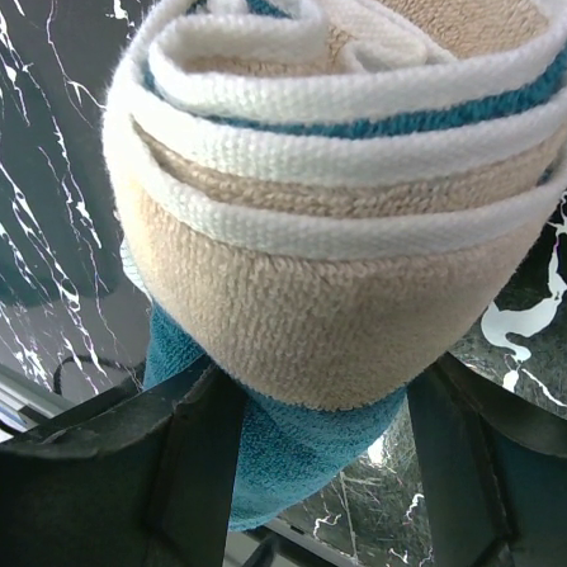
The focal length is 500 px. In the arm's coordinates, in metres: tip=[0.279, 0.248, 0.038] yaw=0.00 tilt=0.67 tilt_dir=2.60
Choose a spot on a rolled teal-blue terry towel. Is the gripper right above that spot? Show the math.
Rolled teal-blue terry towel: at (340, 223)
Going straight down, the gripper lands at: (326, 342)
Error right in the picture ~ 0.035 m
Error up in the picture ~ 0.066 m
Picture right, in the arm's axes = (cos(yaw), sin(yaw)) = (cos(0.00), sin(0.00)) = (1.000, 0.000)
Picture up, in the arm's axes = (-sin(yaw), cos(yaw)) = (0.000, 1.000)
Move = error right * picture right + error up * picture up = 0.035 * (1.000, 0.000) + 0.066 * (0.000, 1.000) = (0.035, 0.066) m
Goal = tip + move = (0.279, 0.248) + (0.035, 0.066) = (0.314, 0.314) m
Length of the move = sqrt(0.035**2 + 0.066**2) = 0.075 m
Lined up (within 0.02 m)? 0.075 >= 0.02, so no
